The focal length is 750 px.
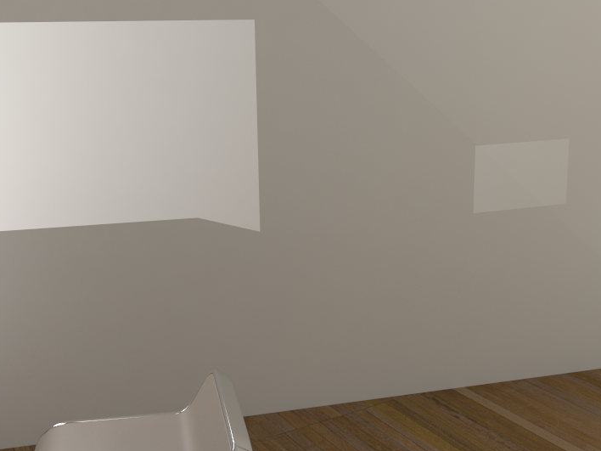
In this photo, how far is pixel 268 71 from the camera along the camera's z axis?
293 cm

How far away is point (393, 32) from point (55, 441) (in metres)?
2.11

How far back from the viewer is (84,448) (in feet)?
5.14

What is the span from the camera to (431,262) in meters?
3.35

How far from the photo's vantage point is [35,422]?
2.96m

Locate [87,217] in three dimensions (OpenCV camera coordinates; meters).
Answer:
(-0.81, -0.03, 2.84)

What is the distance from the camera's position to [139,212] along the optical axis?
9.50ft

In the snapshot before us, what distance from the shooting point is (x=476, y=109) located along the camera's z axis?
128 inches

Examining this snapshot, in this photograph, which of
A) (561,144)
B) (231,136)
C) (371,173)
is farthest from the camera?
(561,144)

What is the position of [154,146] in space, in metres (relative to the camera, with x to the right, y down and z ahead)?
(-0.56, -0.30, 2.86)

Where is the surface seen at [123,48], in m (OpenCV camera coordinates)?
(-0.66, -0.65, 2.74)

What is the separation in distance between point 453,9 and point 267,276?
1.34 m

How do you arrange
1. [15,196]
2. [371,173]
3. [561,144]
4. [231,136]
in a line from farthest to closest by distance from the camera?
[561,144]
[371,173]
[231,136]
[15,196]

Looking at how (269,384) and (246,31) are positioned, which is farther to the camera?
(269,384)

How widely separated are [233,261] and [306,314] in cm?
41

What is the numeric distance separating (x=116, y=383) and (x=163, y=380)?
0.19 metres

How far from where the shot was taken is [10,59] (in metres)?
2.62

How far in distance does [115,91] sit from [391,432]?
1.75 meters

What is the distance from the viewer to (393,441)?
307 centimetres

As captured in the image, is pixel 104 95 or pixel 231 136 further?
pixel 231 136

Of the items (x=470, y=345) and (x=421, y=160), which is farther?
(x=470, y=345)

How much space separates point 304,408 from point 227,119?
131cm

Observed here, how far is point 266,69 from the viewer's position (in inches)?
115
